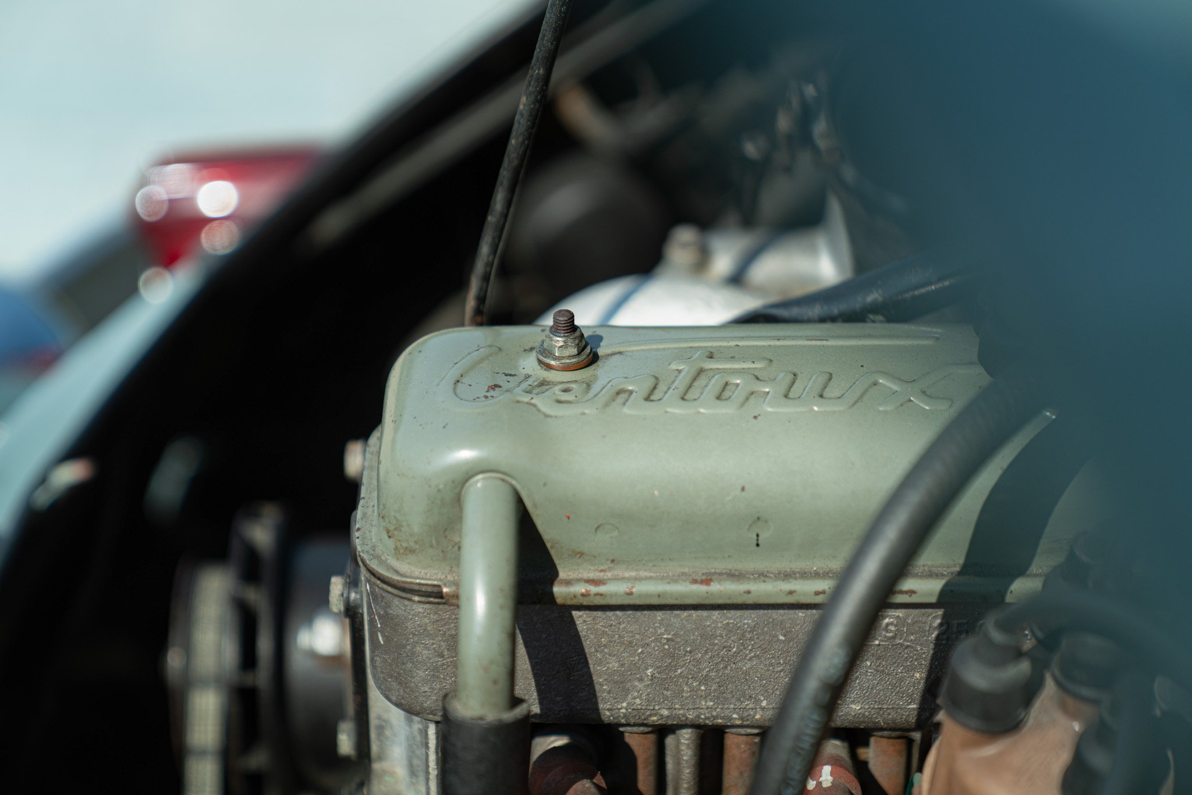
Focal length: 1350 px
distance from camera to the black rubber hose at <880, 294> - 59cm
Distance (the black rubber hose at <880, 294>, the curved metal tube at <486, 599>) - 23cm
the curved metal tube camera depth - 47cm
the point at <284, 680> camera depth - 74cm
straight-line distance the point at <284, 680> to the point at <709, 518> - 33cm
